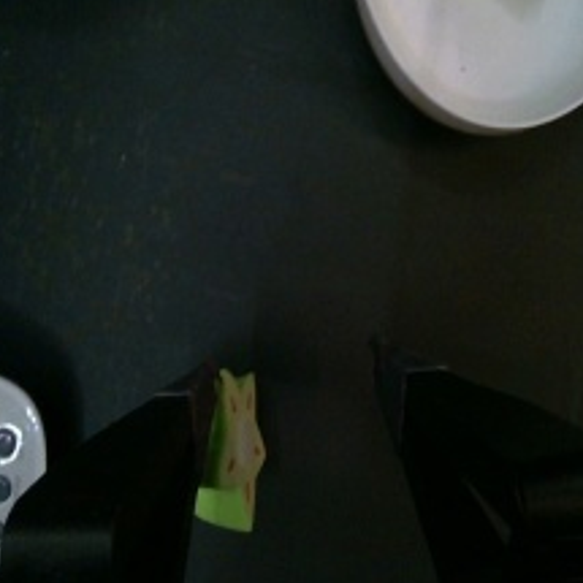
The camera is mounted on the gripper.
Check whether the distance from the camera to the spot at pixel (272,161) exceeds 30cm.
Answer: No
Can you tell how far the spot at pixel (158,313) is from the camera in cm?
Answer: ~17.1cm
How far back from the lens is the spot at pixel (183,52) in cm?
Answer: ~16.3cm
What's the 3D distance the spot at pixel (158,313) to the spot at pixel (272,161) in cm?
Answer: ~6.4cm
Distance of the spot at pixel (324,117) from the lens in cm?
Answer: ~16.6cm
Between the spot at pixel (324,117) and the spot at pixel (153,98), what's the distance in cm?
Answer: ~6.6cm
Tell me the distance from the camera to the spot at pixel (153,98). Measure in cm.
Answer: ~16.5cm
